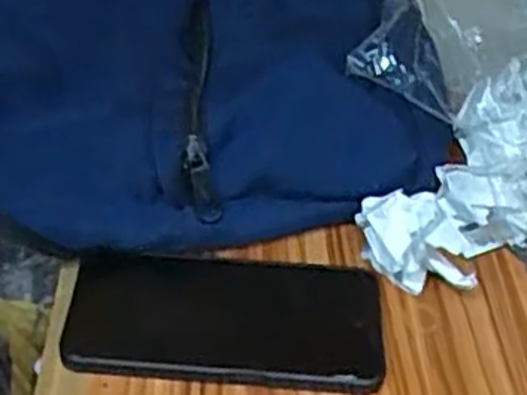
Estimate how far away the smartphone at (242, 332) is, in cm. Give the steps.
Edges: (67, 308), (382, 332)
Physical span parallel to the image plane ≈ 17.3 cm
Span in pixels = √((382 - 67)² + (332 - 308)²) = 316 px
Focal length ≈ 900 px
Distance = focal length · physical span / span in pixels = 900 · 17.3 / 316 = 49.3 cm
